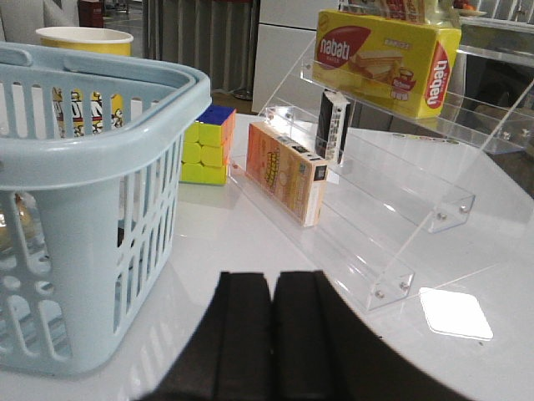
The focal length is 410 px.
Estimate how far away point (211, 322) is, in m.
0.090
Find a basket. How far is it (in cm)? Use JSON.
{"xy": [88, 202], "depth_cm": 21.0}
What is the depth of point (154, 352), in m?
0.318
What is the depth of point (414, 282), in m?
0.430
